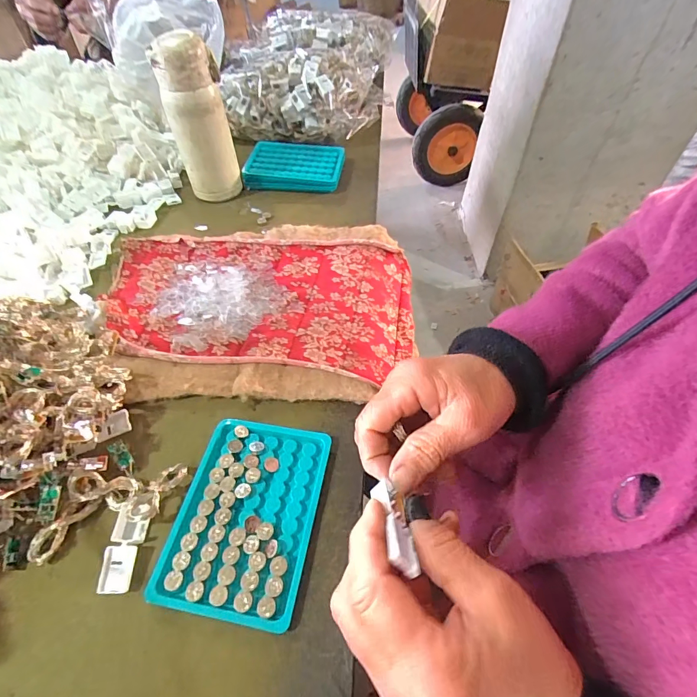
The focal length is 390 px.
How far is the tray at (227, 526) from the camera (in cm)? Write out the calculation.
Edges: (261, 423), (215, 619)
Physical size ≈ 14.4 cm
Size in the image = √((261 - 215)² + (619 - 423)²) = 201 px
Depth = focal length · physical size / size in the image = 390 · 14.4 / 201 = 27.9 cm
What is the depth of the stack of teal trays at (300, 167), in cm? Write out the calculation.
Edges: (244, 164), (342, 169)
Physical size ≈ 14.1 cm
Size in the image = √((342 - 244)² + (169 - 164)²) = 98 px
Depth = focal length · physical size / size in the image = 390 · 14.1 / 98 = 56.1 cm
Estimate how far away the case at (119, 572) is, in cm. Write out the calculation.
Edges: (122, 544), (112, 595)
Physical size ≈ 3.4 cm
Size in the image = √((122 - 112)² + (595 - 544)²) = 52 px
Depth = focal length · physical size / size in the image = 390 · 3.4 / 52 = 25.5 cm
